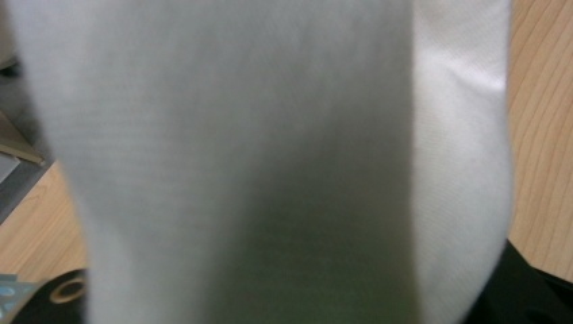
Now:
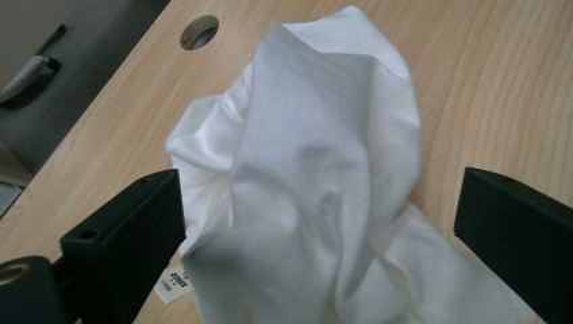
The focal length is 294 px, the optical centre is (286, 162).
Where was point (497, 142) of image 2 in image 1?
[526, 168]
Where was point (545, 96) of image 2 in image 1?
out of view
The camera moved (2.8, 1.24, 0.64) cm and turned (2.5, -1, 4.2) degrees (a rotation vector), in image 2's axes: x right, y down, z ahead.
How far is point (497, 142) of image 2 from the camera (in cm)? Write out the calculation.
In image 1: (526, 168)
Lens distortion: small
Corrected for the turn = (526, 168) rotated by (-2.5, 1, -4.2) degrees = (535, 163)
Parallax in x = 535 - 497 = 38 px
Pixels from centre = 535 - 286 = 249 px
Depth = (focal length × move right - pixels from centre × move ahead) / parallax = (294 × 2.8 - 249 × 0.64) / 38 = (823.2 - 159.36) / 38 = 663.84 / 38 = 17.5 cm
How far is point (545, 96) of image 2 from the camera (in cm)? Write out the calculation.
In image 1: out of view, so can't triangulate
Estimated depth ≈ 17.7 cm
